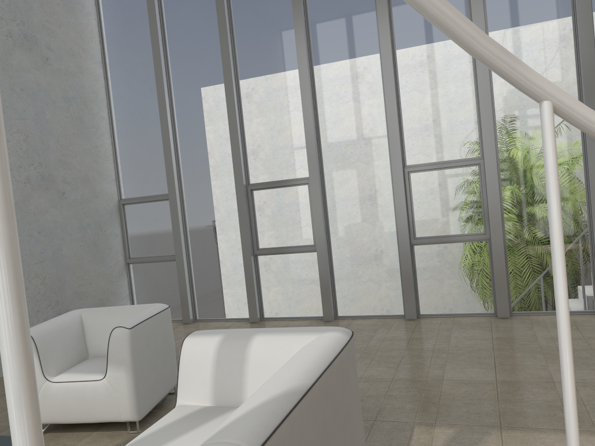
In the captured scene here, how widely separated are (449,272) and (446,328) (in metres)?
0.68

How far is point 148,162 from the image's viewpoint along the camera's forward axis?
6.51 m

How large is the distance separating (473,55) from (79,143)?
6169 mm

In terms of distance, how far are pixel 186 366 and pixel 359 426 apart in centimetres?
95

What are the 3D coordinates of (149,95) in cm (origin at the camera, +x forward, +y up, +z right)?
(644, 159, -185)

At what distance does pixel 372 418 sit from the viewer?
10.3 ft

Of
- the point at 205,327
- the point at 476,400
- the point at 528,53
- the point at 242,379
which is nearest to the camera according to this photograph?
the point at 242,379

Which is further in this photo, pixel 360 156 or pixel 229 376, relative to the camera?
pixel 360 156

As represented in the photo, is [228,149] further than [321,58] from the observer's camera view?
Yes

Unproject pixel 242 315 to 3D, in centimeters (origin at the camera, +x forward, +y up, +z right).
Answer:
(624, -112, -66)

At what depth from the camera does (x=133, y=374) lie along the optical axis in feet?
10.7

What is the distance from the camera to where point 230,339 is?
270 cm

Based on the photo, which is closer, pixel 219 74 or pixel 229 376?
pixel 229 376

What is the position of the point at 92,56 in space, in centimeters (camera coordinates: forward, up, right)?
(642, 208, -255)

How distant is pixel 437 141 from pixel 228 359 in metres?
3.59

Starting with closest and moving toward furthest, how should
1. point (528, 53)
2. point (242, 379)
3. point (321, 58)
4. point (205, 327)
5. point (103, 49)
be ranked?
point (242, 379) → point (528, 53) → point (321, 58) → point (205, 327) → point (103, 49)

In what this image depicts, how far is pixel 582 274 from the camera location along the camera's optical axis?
16.4 feet

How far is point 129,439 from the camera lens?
3.21 metres

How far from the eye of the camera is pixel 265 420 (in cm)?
160

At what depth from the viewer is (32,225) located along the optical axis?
535 cm

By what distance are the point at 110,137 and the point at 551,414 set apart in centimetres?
575

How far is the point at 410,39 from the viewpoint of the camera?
535cm

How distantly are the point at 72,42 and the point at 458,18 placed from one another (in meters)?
6.49
